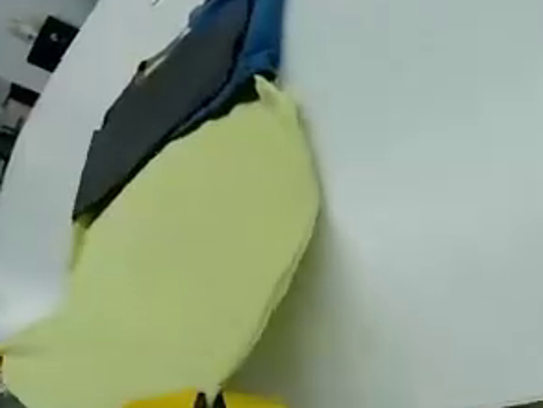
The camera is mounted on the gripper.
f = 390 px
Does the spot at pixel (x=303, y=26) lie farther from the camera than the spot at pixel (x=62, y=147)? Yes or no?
no
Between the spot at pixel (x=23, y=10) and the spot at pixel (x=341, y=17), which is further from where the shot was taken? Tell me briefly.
Looks like the spot at pixel (x=23, y=10).
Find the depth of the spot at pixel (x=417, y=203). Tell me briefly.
164 mm from the camera.
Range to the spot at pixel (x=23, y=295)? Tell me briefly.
Approximately 609 mm.
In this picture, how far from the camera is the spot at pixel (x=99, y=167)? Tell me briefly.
413 mm.
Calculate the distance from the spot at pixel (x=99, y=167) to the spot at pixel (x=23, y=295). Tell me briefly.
Roughly 393 mm.
